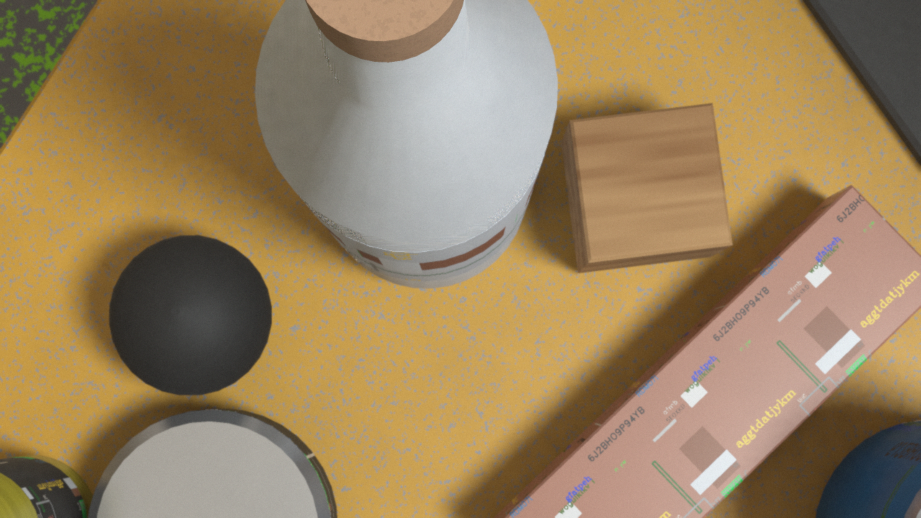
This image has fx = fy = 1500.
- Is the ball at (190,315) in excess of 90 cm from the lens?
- nope
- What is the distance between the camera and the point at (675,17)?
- ~56.6 cm
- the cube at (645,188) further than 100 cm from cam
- nope
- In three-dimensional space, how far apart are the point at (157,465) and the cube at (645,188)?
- ~19.3 cm
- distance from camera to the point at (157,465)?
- ~51.7 cm
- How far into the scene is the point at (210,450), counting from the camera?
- ~51.8 cm
